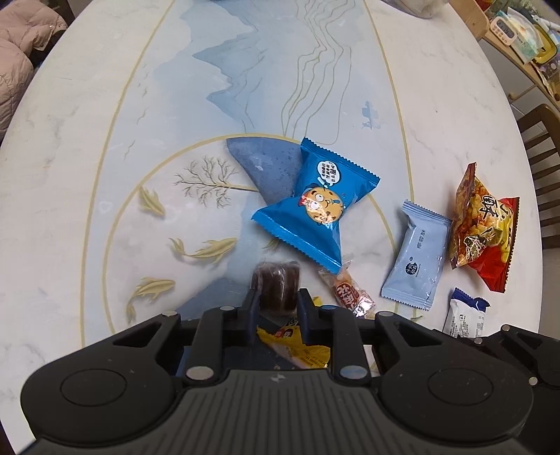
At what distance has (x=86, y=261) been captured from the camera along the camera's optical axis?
0.17 metres

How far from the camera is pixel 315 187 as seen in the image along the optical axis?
175mm

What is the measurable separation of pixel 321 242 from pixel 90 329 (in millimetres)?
199

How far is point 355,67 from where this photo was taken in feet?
0.82

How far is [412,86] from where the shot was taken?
26.0 centimetres

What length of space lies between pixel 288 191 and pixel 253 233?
45 mm

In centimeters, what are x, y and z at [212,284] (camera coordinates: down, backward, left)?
(3.8, -19.0, 4.8)

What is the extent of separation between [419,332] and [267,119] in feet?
0.68

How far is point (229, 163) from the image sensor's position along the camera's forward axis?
20.7 cm

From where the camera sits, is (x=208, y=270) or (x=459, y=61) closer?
(x=208, y=270)

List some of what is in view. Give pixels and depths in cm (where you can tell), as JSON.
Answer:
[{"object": "counter", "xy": [104, 105], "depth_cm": 19.8}, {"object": "dark chocolate cake", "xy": [276, 285]}]

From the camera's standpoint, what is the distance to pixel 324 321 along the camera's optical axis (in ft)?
0.33

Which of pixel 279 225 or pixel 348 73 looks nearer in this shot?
pixel 279 225

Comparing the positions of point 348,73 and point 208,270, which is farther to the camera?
point 348,73

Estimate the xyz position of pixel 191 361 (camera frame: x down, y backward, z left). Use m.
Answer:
(0.036, -0.065, 0.024)

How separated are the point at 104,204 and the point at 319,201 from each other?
173 millimetres

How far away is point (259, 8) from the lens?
0.817 ft

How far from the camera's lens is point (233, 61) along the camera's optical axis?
0.23m
